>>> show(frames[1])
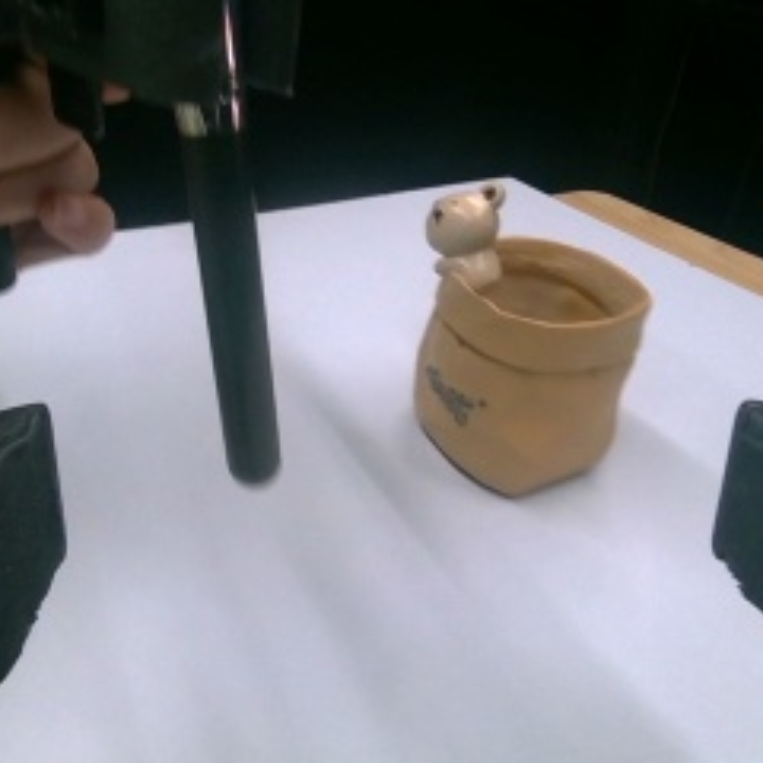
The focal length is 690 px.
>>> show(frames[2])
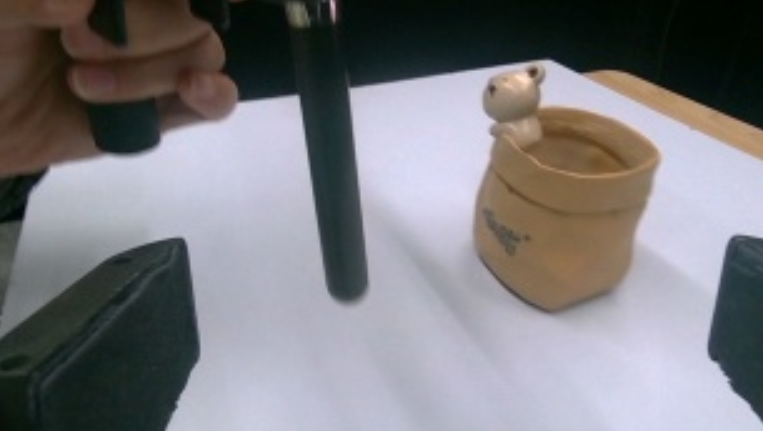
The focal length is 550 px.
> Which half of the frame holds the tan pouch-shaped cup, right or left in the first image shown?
right
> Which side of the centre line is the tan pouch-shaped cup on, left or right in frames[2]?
right
